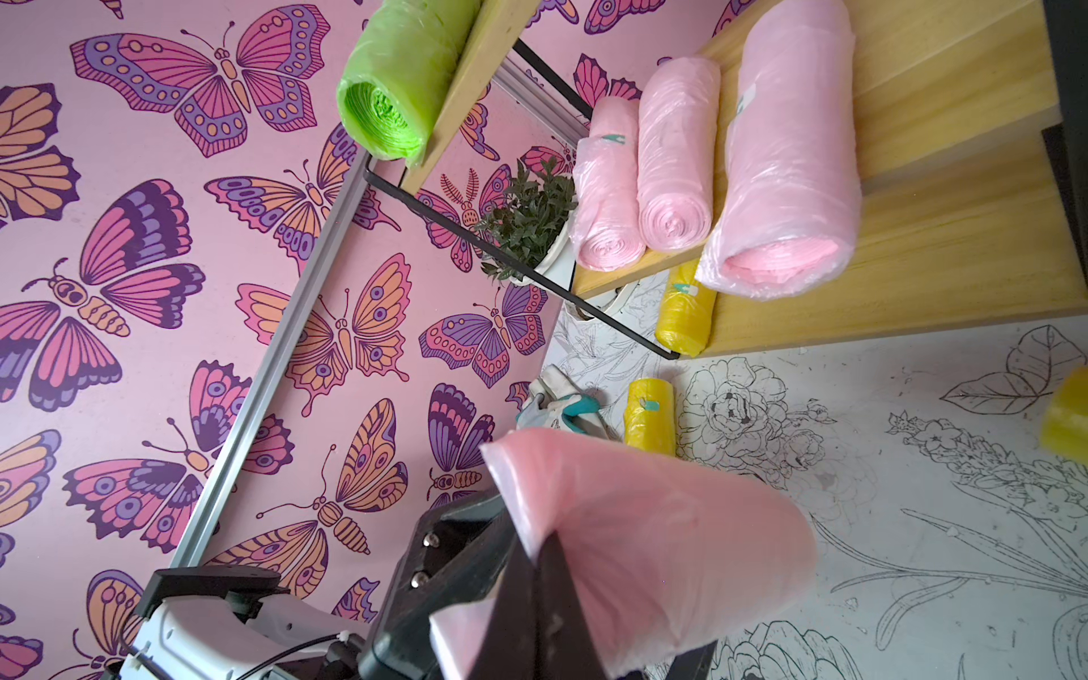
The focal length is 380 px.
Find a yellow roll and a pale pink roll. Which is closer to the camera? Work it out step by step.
Yellow roll: at (651, 407), depth ≈ 40.7 cm
Pale pink roll: at (783, 239), depth ≈ 16.7 cm
Depths: 16.7 < 40.7
Closer to the camera: pale pink roll
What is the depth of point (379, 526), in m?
0.630
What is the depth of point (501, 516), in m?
0.140
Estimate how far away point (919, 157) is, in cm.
16.8
